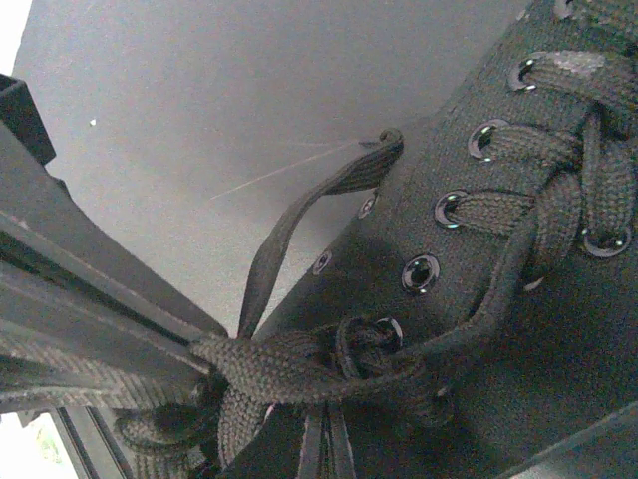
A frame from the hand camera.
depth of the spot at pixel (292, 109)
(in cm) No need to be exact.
Around 18 centimetres.
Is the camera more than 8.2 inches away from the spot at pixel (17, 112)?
no
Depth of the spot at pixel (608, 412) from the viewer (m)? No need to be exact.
It's roughly 0.08 metres from the lens.
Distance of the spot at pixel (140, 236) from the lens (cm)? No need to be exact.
It's 25 centimetres away.
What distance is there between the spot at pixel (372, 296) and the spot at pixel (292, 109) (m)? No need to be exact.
I get 0.12 metres.
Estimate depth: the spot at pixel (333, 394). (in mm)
The depth is 66 millimetres.
